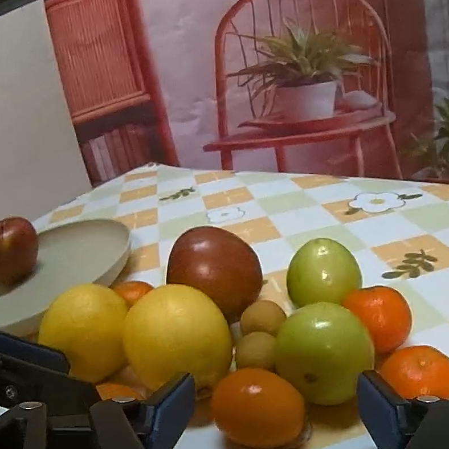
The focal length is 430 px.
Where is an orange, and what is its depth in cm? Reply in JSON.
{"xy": [258, 409], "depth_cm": 17.4}
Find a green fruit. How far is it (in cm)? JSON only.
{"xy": [325, 347], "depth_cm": 18.4}
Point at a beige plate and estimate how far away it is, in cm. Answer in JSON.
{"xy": [78, 252], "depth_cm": 40.4}
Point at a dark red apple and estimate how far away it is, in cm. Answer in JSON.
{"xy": [8, 249], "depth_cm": 35.5}
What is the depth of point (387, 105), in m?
0.950
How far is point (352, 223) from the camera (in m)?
0.381
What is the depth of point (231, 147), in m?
0.937
